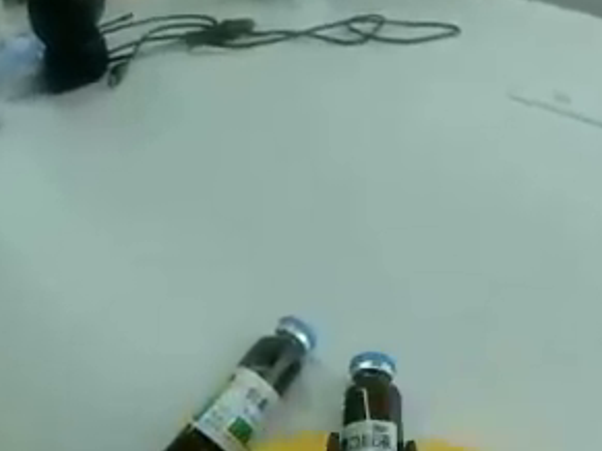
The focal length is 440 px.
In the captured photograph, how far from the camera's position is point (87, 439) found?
13.0 centimetres

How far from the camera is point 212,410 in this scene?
0.399 ft

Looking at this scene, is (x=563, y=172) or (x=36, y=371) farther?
(x=563, y=172)

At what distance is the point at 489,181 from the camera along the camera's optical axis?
0.225m

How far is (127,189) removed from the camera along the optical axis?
0.827 feet

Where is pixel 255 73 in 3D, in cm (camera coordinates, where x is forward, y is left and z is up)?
(38.5, 4.5, 13.8)

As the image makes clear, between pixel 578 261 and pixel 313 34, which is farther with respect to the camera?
pixel 313 34

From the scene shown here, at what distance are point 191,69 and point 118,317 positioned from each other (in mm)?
313

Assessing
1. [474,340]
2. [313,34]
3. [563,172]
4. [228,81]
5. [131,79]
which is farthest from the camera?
[313,34]

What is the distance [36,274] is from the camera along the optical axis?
7.88 inches

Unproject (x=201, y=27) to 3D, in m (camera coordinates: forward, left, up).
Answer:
(0.532, 0.141, 0.258)

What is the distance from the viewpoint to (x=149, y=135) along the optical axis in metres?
0.305

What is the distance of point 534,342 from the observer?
0.469ft

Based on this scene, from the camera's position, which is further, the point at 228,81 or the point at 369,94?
the point at 228,81

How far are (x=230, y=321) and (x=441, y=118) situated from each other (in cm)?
20.7

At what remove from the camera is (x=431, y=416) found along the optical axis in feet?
0.419

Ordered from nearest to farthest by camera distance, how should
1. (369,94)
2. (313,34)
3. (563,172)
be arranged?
(563,172) < (369,94) < (313,34)

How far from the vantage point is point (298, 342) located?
0.143 m

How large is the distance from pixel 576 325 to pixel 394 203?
107mm

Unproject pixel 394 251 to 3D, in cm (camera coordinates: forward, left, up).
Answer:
(19.0, -4.1, -1.1)

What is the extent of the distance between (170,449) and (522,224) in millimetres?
183

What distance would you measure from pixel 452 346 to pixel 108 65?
1.591 feet

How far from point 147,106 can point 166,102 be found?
0.017 meters
